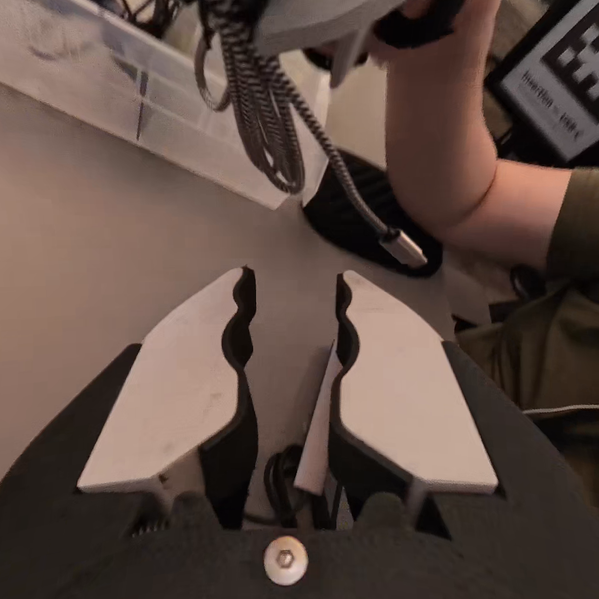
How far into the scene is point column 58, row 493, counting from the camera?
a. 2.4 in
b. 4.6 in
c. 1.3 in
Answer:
a. 2.4 in
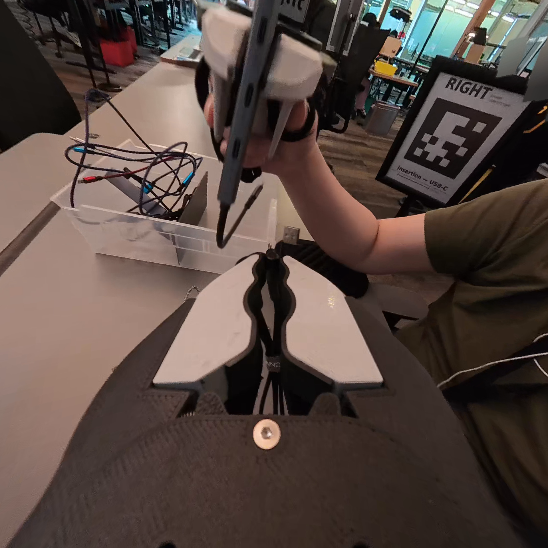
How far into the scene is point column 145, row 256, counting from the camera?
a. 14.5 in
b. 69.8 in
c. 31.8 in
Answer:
a. 14.5 in
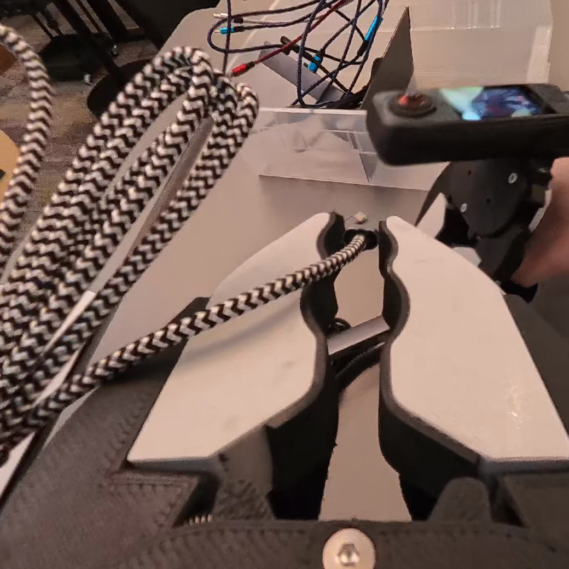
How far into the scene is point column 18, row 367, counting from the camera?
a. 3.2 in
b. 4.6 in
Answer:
a. 3.2 in
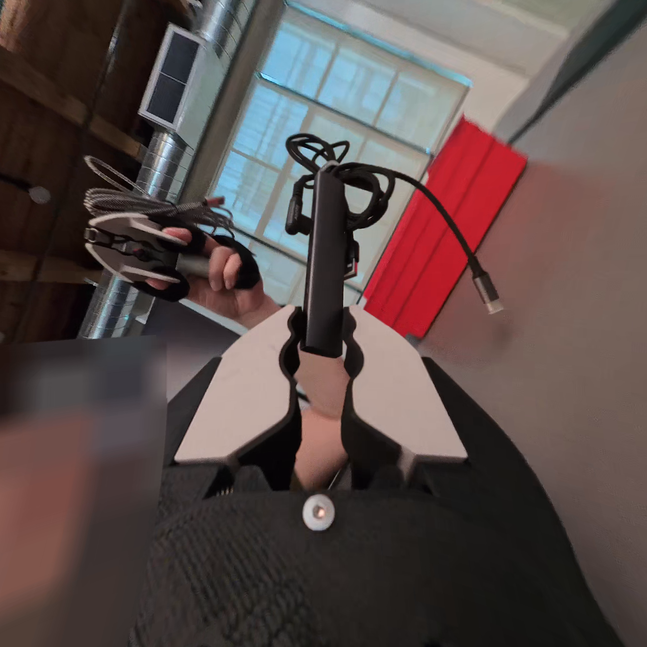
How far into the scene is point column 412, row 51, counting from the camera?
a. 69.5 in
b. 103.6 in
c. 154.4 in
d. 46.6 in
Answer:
b. 103.6 in
